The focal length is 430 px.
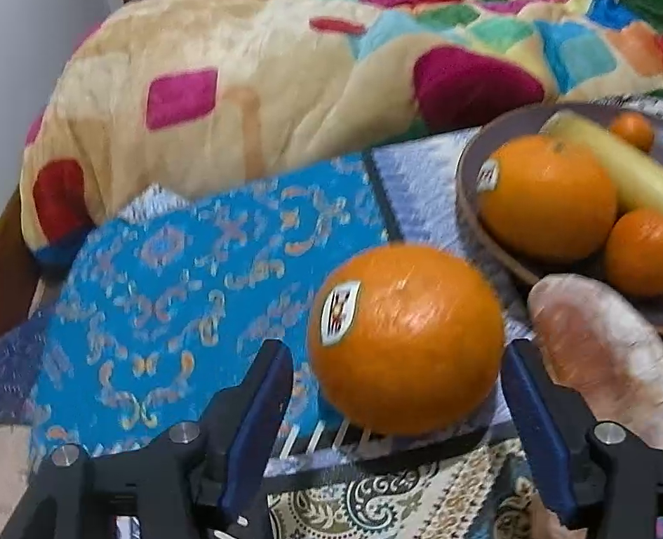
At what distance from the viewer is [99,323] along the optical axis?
0.688 ft

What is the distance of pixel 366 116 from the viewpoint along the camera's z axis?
0.40m

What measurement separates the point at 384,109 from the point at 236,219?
0.742 ft

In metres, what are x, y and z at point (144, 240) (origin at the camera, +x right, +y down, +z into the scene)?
(-0.116, -0.016, 0.247)

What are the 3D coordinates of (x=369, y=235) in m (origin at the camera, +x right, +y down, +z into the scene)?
(0.019, -0.017, 0.220)

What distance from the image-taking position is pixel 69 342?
0.676ft

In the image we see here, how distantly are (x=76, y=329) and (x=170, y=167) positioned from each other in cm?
27.3

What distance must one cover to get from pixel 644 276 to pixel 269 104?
0.39 metres

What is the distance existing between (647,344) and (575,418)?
0.201 ft

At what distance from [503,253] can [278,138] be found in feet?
1.01

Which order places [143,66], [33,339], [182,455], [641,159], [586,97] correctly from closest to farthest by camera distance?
[182,455], [641,159], [33,339], [586,97], [143,66]

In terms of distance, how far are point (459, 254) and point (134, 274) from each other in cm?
17.8

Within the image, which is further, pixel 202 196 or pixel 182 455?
pixel 202 196

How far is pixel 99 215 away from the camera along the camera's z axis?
1.627 feet

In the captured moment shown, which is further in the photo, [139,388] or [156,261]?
[156,261]

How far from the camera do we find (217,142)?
426 millimetres

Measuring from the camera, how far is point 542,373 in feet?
0.30

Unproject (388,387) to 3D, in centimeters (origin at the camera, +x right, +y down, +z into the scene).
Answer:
(1.6, 3.4, 11.9)

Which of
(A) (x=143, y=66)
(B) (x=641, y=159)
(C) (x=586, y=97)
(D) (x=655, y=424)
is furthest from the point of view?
(A) (x=143, y=66)

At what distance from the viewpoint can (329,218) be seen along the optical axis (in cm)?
23.3

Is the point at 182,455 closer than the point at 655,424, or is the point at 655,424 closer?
the point at 182,455

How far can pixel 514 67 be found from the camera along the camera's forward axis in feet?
1.29

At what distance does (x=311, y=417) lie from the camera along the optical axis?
158 millimetres
